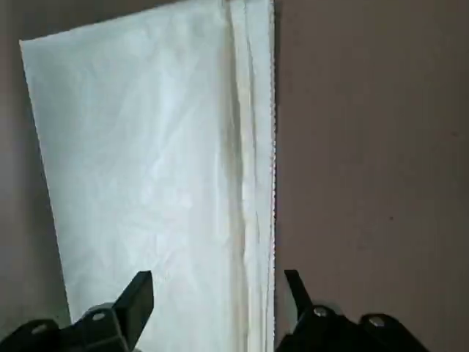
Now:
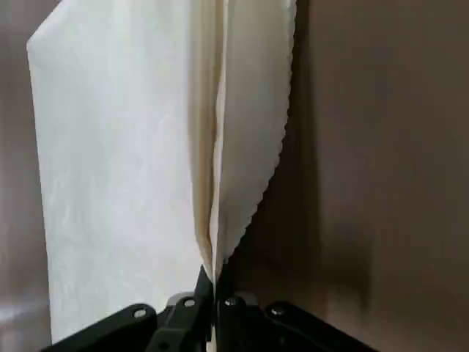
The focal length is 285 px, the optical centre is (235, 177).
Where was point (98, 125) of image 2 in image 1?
[125, 123]
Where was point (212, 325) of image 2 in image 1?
on the gripper
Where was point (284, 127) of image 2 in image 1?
[275, 138]
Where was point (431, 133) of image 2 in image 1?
[341, 147]
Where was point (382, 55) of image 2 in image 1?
[323, 111]
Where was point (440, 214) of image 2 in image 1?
[343, 180]
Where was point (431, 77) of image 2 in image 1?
[341, 124]
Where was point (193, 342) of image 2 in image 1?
on the gripper
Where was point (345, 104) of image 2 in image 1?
[306, 131]
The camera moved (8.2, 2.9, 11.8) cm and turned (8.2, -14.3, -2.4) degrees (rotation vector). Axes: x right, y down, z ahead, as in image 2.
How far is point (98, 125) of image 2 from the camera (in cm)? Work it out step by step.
Match in image 1: (125, 123)
Lens distortion: small
With the camera's turn undone = (125, 123) rotated by (-8.2, 14.3, 2.4) degrees = (204, 164)
Shift in x = 204 - 98 = 106 px
Pixels from centre = 204 - 235 = -31 px
Depth = (focal length * move right - pixels from centre * move ahead) / shift = (285 * 8.2 - (-31) * 11.8) / 106 = (2337 - (-365.8)) / 106 = 2702.8 / 106 = 25.5 cm
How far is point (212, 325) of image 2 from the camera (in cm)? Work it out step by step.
Match in image 1: it moves with the camera, so can't triangulate
Estimated depth ~ 12.2 cm
